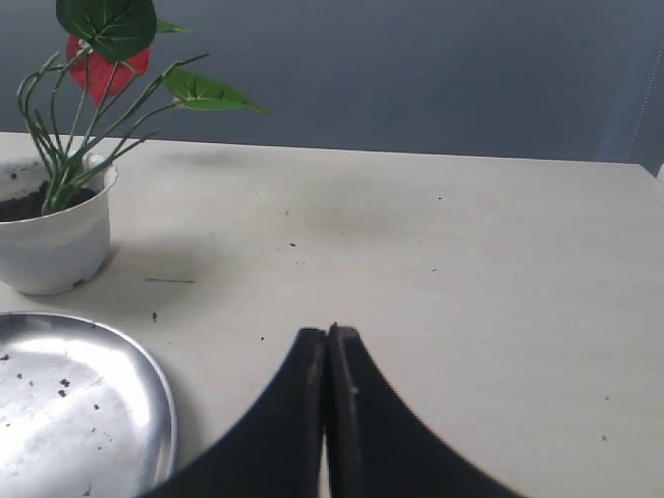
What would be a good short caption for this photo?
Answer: Tabletop with a potted plant and a metal dish
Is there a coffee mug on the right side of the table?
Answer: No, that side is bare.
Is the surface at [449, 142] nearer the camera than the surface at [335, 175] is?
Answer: No.
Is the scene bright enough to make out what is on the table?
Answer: Yes, the light is even and the table is easy to see.
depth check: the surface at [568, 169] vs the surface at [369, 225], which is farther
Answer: The surface at [568, 169].
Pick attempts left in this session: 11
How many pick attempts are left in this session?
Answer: There are 11 pick attempts left.
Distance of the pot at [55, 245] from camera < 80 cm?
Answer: Yes.
